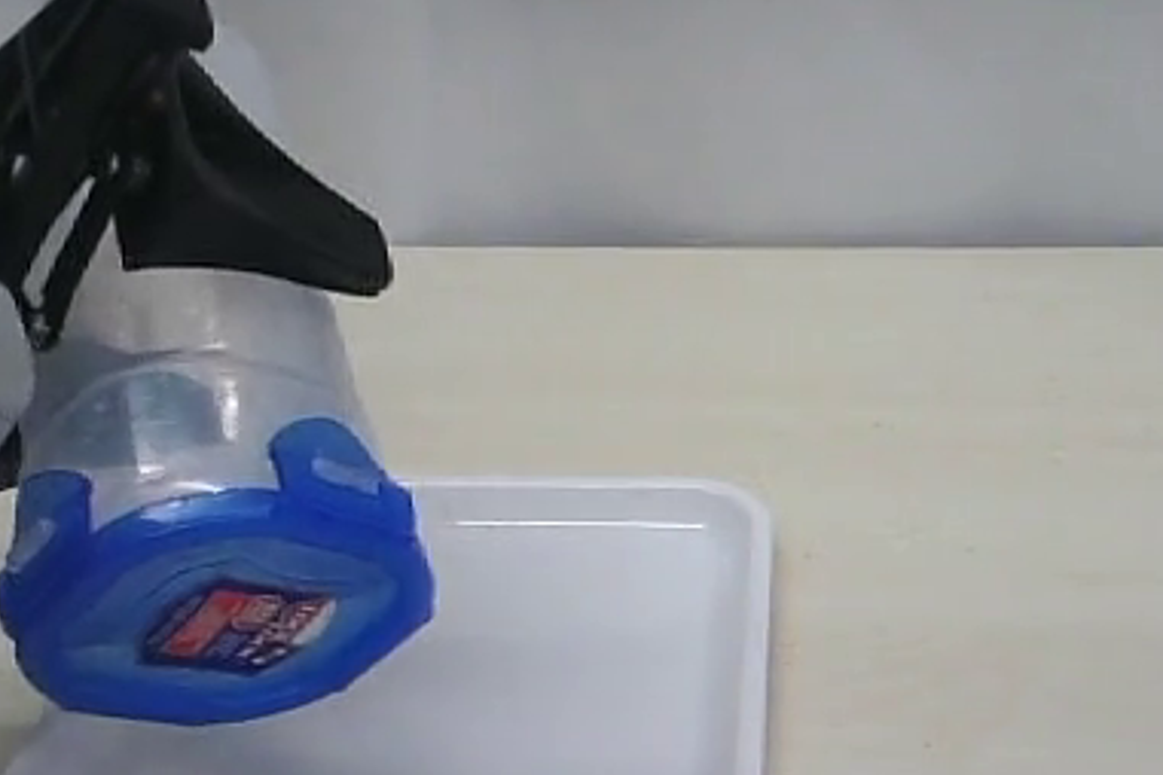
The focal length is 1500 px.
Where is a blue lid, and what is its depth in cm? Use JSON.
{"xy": [239, 602], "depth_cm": 29.1}
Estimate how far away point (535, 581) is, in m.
0.489
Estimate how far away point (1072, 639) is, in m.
0.454
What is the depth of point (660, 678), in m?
0.444
